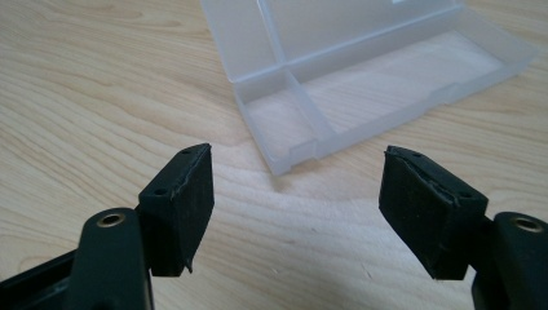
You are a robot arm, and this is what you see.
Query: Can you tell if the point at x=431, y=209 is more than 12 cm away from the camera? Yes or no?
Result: No
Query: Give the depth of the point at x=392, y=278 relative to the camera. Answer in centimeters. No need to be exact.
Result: 14 cm
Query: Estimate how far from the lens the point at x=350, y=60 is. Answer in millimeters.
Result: 232 mm
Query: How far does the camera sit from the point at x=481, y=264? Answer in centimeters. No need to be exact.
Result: 7 cm
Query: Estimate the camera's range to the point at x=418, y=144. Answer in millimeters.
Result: 188 mm
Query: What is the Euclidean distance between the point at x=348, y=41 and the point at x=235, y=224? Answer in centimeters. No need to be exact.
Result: 16 cm
